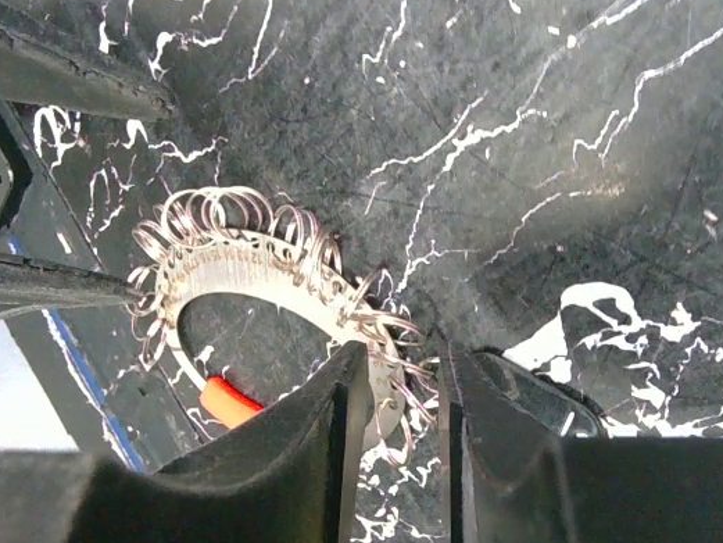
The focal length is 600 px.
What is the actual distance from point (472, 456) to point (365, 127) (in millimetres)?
132

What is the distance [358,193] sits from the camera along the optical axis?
198mm

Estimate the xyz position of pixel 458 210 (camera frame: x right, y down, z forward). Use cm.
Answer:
(2.9, -1.8, 17.6)

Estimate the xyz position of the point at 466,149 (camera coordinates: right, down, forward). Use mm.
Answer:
(30, -35, 169)

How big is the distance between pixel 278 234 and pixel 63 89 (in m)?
0.086

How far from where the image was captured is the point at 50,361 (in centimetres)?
37.1

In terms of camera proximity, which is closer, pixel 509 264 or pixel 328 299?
pixel 509 264

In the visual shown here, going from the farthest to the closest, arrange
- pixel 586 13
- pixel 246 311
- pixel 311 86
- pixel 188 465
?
pixel 246 311, pixel 311 86, pixel 586 13, pixel 188 465

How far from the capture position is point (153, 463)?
1.102 feet

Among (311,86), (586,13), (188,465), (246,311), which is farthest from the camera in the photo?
(246,311)

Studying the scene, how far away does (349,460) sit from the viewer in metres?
0.129

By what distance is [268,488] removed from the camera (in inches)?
2.62

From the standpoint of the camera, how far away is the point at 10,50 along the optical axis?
0.145 m

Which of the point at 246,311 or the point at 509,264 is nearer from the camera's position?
the point at 509,264

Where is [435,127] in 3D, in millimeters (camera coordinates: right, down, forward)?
(22, -42, 174)

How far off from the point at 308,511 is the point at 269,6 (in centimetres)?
16.8

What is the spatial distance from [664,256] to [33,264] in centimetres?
14.9

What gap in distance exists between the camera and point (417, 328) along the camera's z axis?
0.644 ft

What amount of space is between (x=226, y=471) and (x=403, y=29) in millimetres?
140

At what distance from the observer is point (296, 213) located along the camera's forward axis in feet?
0.706

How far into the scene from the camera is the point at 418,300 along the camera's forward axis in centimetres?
19.3

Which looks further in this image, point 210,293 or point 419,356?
point 210,293

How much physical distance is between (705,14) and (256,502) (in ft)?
0.436
